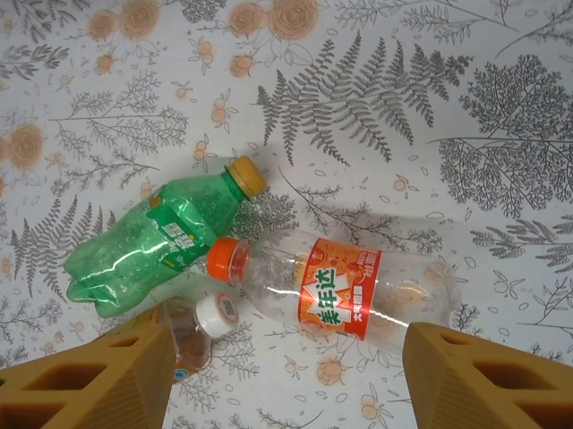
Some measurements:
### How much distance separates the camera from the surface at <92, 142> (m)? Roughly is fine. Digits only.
0.33

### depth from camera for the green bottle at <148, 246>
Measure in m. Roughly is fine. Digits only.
0.24

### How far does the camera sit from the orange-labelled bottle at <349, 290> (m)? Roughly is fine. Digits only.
0.20

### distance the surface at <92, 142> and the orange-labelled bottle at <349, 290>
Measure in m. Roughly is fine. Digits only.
0.28

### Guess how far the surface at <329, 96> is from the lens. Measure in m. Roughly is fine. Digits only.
0.27

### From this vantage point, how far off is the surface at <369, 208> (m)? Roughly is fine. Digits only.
0.26

